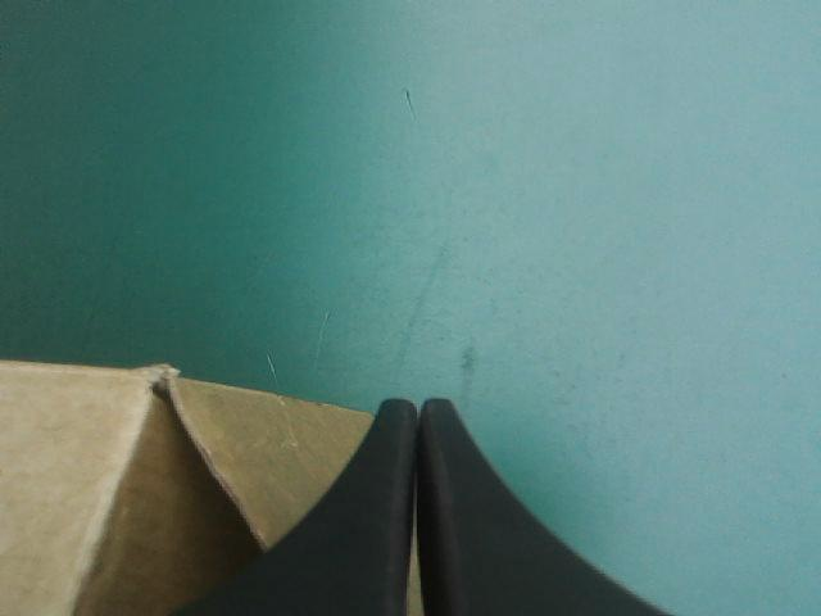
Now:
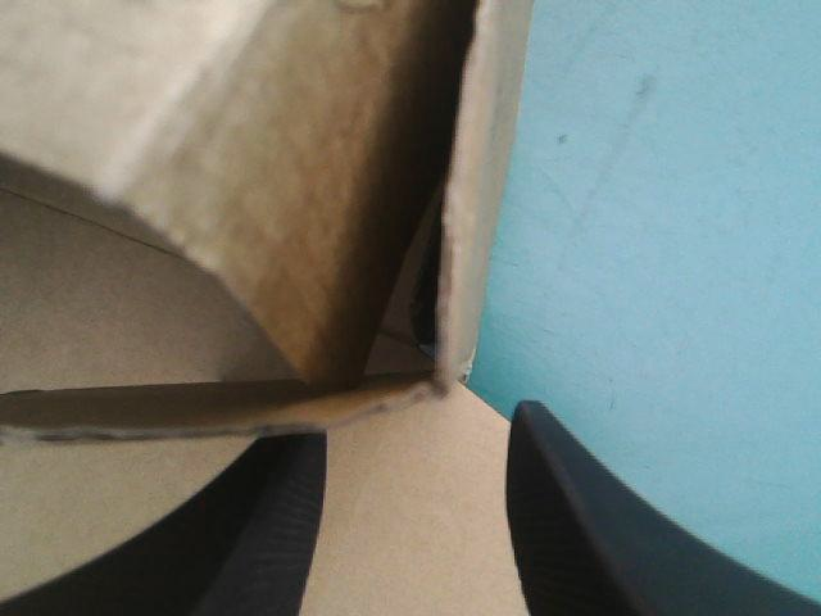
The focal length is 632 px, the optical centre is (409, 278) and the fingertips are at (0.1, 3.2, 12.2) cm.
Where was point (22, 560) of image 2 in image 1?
out of view
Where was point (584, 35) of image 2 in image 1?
[406, 330]
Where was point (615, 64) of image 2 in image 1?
[438, 347]
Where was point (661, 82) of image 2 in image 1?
[479, 351]
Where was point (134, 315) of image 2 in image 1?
out of view
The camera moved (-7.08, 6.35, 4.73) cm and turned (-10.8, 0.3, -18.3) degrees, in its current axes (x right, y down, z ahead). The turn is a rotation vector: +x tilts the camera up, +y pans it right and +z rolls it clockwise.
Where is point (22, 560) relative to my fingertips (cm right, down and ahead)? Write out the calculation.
Match in image 1: out of view, so can't triangulate
Estimated depth ≈ 24.9 cm
Right of the camera ≈ -15.1 cm
Down from the camera ≈ 11.0 cm
From the fingertips = (right, down, depth) - fingertips = (-15.1, 11.0, 24.9) - (0.1, 3.2, 12.2) = (-15.2, 7.8, 12.7) cm
Between the fingers? no
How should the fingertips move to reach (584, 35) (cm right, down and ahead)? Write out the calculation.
Match in image 1: (406, 330)
Lens distortion: small
Corrected for the turn = (406, 330) rotated by (10.8, -0.3, 18.3) degrees = (405, 208)
Parallax in x = 405 - 584 = -179 px
Pixels from centre = 405 - 409 = -4 px
Depth = (focal length · move right - pixels from centre · move ahead) / parallax = (632 · (-7.08) - (-4) · 4.73) / (-179) = (-4474.56 - (-18.92)) / (-179) = -4455.64 / (-179) = 24.9 cm
Right of the camera = (x - centre x) · depth / focal length = (584 - 409) · 24.9 / 632 = 6.9 cm
Down from the camera = (y - centre y) · depth / focal length = (35 - 278) · 24.9 / 632 = -9.6 cm
From the fingertips = (right, down, depth) - fingertips = (6.9, -9.6, 24.9) - (0.1, 3.2, 12.2) = (6.8, -12.8, 12.7) cm
Between the fingers? no
